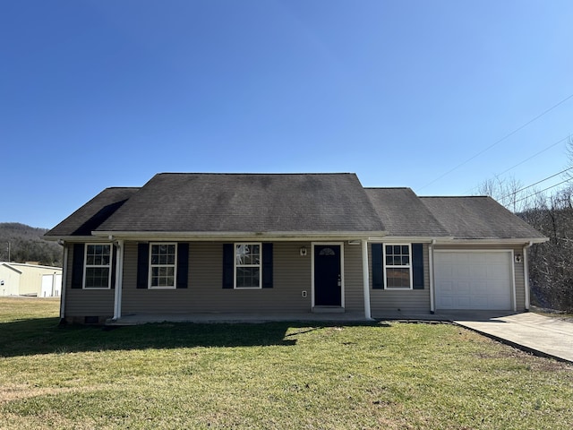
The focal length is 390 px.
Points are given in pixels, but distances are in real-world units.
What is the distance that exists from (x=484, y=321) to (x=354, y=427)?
8181mm

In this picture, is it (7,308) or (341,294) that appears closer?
(341,294)

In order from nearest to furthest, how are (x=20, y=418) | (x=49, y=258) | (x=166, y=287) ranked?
(x=20, y=418) < (x=166, y=287) < (x=49, y=258)

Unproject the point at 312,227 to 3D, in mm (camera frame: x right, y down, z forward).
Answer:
(692, 317, 10227)

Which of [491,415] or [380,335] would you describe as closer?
[491,415]

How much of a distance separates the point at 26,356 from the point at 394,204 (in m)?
11.1

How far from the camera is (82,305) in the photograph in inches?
453

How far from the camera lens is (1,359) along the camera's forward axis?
6.92 m

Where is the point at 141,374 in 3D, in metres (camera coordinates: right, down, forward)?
(-2.12, 2.34, 5.74)

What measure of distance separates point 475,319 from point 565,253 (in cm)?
1300

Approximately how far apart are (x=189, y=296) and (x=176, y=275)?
727mm

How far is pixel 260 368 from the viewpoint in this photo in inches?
234

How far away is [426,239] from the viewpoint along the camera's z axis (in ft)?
37.7

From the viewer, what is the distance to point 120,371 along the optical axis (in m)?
5.92

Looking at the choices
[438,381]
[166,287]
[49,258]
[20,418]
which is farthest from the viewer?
[49,258]

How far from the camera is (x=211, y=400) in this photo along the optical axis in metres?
4.57

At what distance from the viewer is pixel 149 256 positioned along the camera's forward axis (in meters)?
11.5

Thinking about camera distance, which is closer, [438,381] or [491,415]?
[491,415]

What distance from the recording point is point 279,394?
15.6 feet

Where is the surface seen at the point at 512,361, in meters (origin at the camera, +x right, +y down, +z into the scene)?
(3.64, 2.36, 6.29)

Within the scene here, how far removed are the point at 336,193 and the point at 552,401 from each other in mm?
8699

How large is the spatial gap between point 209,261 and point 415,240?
20.1 feet

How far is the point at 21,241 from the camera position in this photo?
6906 cm
